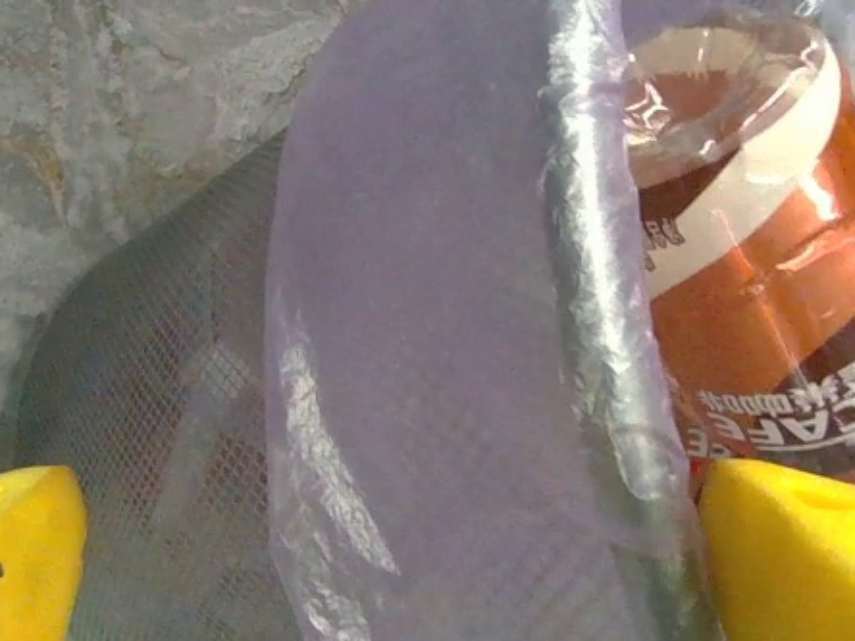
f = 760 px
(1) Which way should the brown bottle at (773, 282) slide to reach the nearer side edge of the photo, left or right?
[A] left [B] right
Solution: B
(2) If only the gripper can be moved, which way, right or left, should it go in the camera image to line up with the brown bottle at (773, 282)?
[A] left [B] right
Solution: B
